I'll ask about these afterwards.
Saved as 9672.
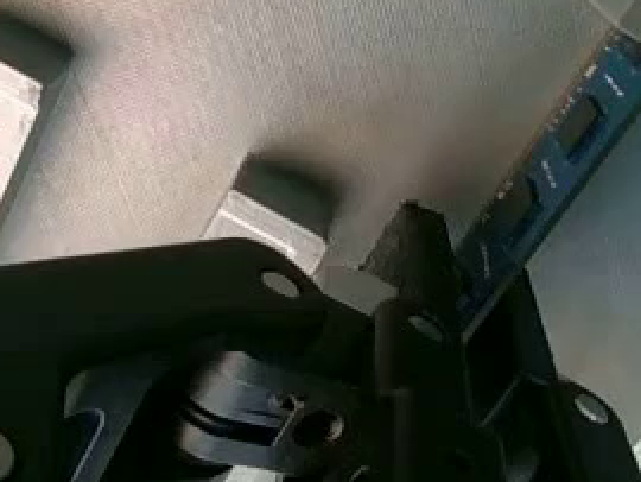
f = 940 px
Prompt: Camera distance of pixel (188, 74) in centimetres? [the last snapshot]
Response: About 15.0 centimetres

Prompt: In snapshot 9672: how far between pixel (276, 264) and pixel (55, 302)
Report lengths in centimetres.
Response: About 3.3 centimetres

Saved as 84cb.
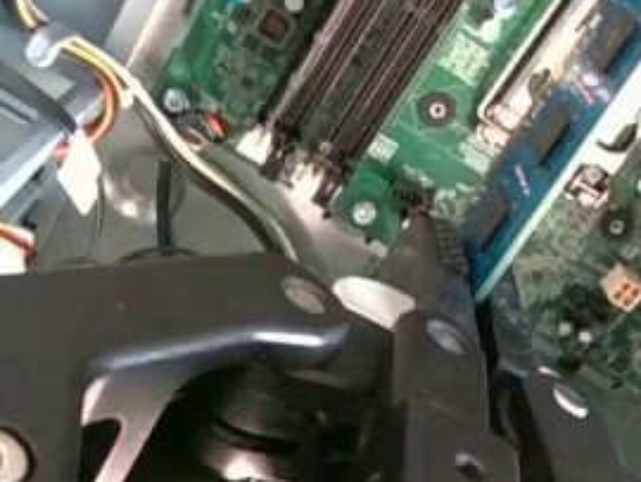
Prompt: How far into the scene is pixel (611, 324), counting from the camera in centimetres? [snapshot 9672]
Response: About 16.3 centimetres

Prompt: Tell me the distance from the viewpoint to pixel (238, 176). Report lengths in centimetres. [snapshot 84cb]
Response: About 32.9 centimetres

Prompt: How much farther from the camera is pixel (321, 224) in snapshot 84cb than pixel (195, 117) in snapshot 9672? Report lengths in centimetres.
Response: 18.7 centimetres

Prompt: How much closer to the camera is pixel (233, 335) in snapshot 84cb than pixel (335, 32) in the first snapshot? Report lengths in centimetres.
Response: 4.1 centimetres

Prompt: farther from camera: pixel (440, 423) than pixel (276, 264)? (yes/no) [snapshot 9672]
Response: No

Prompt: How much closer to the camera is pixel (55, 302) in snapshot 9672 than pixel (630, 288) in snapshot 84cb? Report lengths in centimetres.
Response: 22.7 centimetres

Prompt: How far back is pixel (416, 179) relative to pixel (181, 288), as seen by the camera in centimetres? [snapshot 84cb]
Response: About 21.4 centimetres

